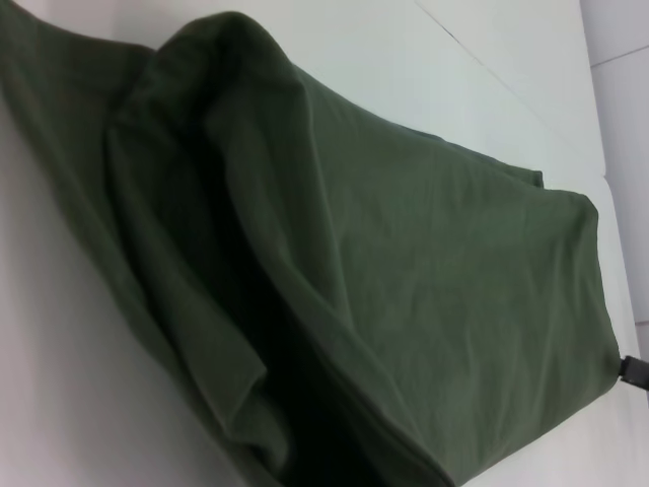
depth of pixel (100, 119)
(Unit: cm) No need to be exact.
23 cm
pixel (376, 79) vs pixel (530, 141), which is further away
pixel (530, 141)
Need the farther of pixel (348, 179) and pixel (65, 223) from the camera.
pixel (348, 179)
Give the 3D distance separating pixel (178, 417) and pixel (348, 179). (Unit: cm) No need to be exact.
16 cm
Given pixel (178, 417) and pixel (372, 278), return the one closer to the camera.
pixel (178, 417)
